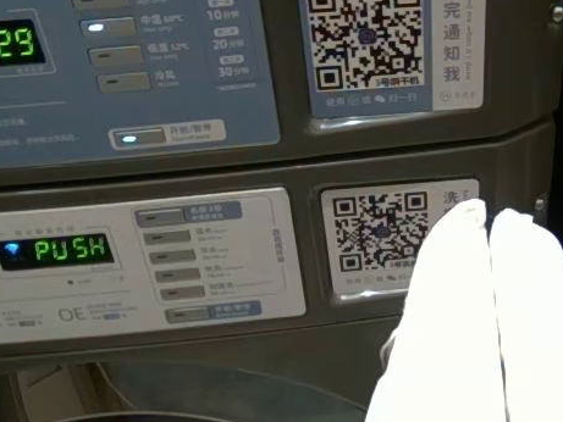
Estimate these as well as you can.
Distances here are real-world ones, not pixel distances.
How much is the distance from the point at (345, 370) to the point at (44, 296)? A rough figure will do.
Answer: 213 mm
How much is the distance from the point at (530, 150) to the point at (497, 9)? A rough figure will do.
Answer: 101 mm
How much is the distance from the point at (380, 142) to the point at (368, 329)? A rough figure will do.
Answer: 157 mm
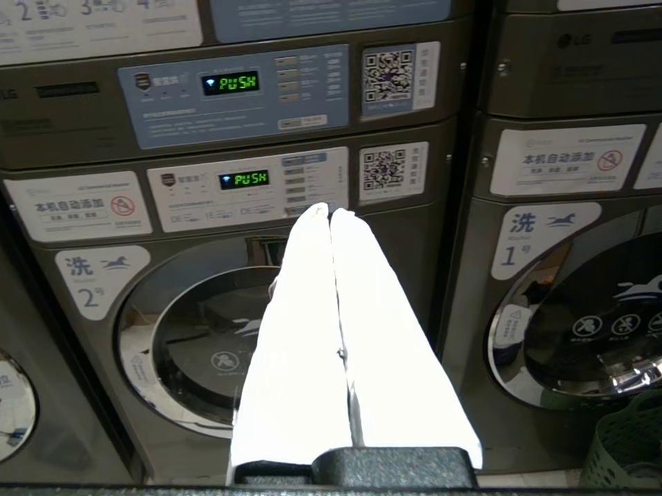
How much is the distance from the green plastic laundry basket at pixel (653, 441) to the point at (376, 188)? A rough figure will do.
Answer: 1015 mm
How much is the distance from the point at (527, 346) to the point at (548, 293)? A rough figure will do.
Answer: 142 mm
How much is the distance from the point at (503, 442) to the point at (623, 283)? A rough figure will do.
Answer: 505 mm
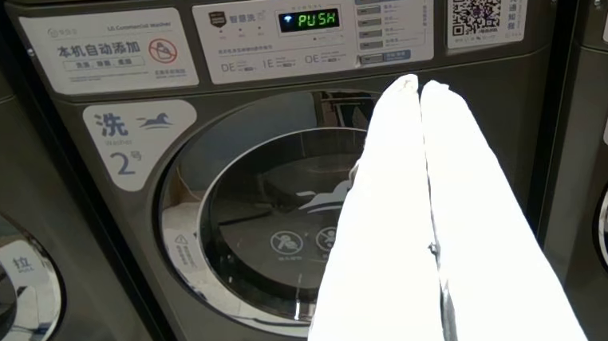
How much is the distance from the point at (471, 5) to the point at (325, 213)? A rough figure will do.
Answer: 395 mm
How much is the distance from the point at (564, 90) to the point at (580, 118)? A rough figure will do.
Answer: 48 mm
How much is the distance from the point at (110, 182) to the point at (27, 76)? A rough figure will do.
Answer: 179 mm
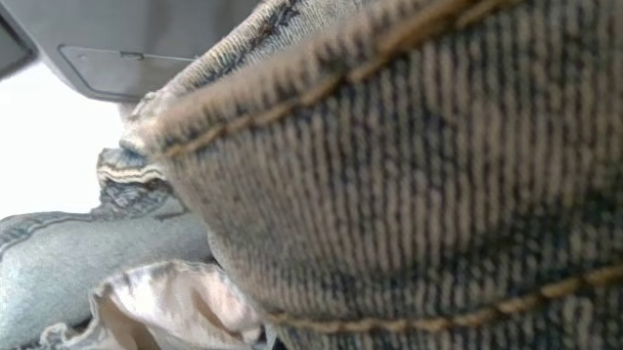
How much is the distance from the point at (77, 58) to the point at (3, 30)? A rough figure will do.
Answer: 120 mm
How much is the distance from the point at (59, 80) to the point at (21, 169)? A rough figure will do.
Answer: 125 mm
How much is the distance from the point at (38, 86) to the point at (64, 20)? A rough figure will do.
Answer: 238 mm
